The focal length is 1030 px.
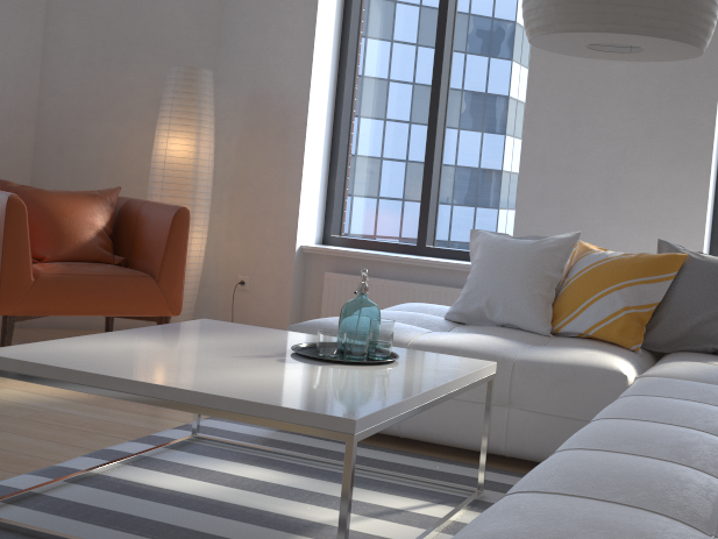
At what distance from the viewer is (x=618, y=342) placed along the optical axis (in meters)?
4.00

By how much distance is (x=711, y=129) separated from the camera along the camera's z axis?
200 inches

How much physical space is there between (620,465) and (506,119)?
161 inches

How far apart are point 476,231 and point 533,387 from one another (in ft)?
4.00

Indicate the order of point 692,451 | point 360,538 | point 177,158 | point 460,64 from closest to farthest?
point 692,451 → point 360,538 → point 177,158 → point 460,64

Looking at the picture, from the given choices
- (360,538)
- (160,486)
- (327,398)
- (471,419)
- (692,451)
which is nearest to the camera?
(692,451)

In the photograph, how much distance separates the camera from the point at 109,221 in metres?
5.34

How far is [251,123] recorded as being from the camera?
6169 millimetres

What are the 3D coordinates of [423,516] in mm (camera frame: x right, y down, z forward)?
(190, 724, 3072)

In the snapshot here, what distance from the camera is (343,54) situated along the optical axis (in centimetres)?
628

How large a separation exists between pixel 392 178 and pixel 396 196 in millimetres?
110

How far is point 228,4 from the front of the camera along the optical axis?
6.21 m

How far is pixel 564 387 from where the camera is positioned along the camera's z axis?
3.59 metres

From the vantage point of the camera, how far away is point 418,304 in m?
4.89

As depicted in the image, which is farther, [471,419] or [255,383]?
[471,419]

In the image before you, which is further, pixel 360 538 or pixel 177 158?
pixel 177 158

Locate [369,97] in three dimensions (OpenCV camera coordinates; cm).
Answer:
(7, -107, 636)

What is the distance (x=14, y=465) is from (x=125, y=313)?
1.70 meters

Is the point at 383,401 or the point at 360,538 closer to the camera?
the point at 383,401

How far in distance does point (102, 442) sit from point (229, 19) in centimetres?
330

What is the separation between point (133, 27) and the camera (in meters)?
6.07

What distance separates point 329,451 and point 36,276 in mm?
1783

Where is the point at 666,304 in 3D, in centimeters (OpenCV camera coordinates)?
(124, 14, 410)
